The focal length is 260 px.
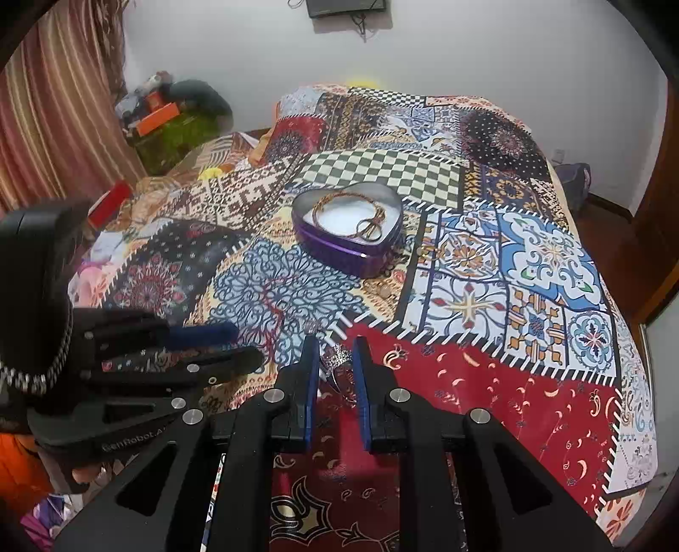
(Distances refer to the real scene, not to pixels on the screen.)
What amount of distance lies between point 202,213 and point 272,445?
34.5 centimetres

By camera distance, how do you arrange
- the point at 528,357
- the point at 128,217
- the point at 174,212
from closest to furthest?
the point at 528,357 → the point at 174,212 → the point at 128,217

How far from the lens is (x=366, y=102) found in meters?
0.611

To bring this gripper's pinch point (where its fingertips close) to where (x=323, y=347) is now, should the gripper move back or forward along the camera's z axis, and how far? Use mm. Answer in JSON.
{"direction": "forward", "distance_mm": 28}

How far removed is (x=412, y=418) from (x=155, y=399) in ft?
0.356

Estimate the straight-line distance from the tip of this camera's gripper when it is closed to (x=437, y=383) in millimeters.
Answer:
62

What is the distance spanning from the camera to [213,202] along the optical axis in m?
0.340

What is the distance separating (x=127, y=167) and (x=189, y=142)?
20.91 inches

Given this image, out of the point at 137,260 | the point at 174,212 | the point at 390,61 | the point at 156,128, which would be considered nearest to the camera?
the point at 137,260

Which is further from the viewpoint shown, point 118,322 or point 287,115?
point 287,115

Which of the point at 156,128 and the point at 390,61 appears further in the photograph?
the point at 156,128

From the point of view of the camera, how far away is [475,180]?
0.952 ft

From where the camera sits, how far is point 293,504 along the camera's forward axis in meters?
0.081

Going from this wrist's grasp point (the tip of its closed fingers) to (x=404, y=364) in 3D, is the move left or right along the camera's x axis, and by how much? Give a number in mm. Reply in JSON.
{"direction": "right", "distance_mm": 43}

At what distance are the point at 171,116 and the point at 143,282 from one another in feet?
4.914

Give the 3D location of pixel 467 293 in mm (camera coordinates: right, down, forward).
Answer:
(106, 10, 186)

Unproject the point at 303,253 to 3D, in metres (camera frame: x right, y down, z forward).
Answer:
(-0.025, -0.024, 0.230)

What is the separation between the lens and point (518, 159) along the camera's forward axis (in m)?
0.460

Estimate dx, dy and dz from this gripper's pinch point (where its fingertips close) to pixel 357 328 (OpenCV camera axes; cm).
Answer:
(1.6, -0.6, 3.7)

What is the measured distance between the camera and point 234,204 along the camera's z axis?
1.079 ft

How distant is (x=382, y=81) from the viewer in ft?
3.583

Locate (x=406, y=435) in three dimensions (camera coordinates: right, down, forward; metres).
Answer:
(0.022, 0.045, 0.064)

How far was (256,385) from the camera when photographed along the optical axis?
0.478 feet

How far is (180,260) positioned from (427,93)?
1447 mm

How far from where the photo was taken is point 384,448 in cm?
6.6

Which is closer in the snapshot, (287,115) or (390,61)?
(287,115)

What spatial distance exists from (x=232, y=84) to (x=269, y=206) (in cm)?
160.9
